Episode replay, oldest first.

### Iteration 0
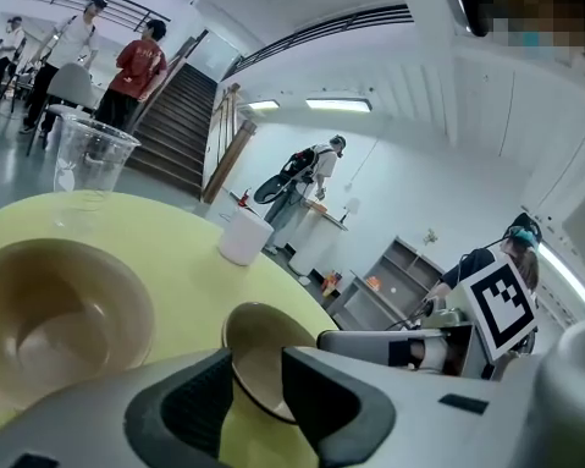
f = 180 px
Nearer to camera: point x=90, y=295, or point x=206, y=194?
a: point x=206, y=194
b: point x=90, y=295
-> b: point x=90, y=295
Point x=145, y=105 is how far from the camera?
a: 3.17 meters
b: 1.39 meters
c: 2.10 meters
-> c: 2.10 meters
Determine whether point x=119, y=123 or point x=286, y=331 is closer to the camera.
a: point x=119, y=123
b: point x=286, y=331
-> b: point x=286, y=331

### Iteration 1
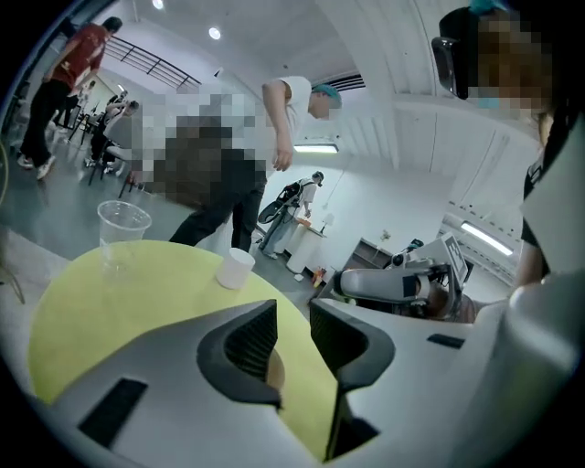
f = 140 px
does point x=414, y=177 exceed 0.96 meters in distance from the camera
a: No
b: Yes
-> b: Yes
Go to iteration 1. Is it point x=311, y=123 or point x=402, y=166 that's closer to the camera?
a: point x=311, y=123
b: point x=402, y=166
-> b: point x=402, y=166
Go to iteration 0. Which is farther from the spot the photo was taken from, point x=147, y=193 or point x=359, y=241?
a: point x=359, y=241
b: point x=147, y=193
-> a: point x=359, y=241
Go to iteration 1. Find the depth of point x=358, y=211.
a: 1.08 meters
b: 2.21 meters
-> b: 2.21 meters
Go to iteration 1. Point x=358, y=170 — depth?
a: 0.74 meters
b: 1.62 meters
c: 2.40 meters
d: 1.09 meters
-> c: 2.40 meters
